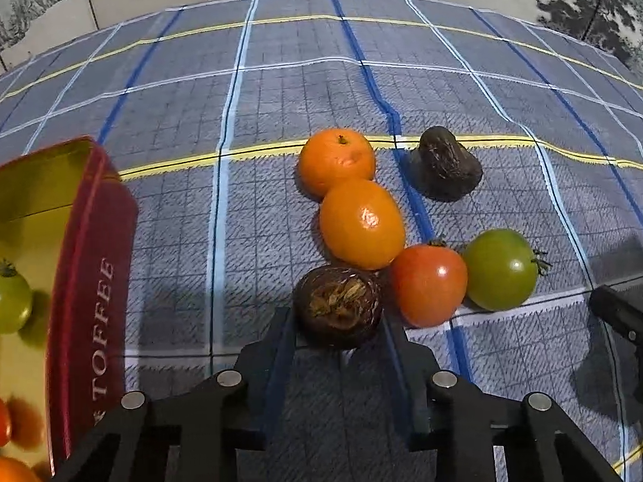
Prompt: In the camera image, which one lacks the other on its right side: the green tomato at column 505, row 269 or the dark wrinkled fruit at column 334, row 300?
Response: The green tomato.

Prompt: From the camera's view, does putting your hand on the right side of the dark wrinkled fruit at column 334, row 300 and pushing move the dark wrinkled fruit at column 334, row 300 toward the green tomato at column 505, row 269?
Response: No.

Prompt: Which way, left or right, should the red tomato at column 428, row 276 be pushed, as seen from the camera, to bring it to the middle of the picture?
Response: Left.

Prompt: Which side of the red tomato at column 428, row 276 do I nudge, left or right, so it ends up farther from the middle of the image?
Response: Left.

